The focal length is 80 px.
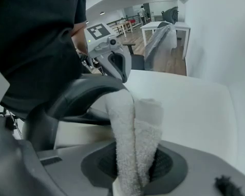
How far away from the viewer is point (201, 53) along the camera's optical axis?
17.38 inches

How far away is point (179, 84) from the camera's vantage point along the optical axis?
259 millimetres

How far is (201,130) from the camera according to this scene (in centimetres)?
14.6

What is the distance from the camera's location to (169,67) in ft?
4.402

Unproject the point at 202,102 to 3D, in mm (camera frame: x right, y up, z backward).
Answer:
(276, -16, -185)

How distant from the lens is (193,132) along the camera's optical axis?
156mm

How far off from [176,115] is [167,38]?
2.257ft

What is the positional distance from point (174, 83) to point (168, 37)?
53.8 cm

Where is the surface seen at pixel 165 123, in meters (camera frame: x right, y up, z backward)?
(0.129, -0.079, -0.207)

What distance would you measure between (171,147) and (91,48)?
0.250 meters

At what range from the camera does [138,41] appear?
253.8cm

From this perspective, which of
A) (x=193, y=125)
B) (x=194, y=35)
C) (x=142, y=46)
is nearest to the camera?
(x=193, y=125)

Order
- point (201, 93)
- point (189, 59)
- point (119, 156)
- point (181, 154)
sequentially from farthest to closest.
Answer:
point (189, 59), point (201, 93), point (119, 156), point (181, 154)

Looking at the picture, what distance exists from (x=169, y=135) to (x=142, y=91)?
0.622ft

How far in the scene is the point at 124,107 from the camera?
8.8cm

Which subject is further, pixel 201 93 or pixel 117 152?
pixel 201 93

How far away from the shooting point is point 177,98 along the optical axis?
0.232 meters

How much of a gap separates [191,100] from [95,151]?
0.305m

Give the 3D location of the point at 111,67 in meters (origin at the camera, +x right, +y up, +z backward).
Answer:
(-0.029, 0.075, -0.186)

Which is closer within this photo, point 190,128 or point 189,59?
point 190,128

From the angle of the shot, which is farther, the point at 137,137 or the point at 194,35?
the point at 194,35

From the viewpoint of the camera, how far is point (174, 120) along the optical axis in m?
0.200

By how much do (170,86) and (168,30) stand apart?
559 millimetres
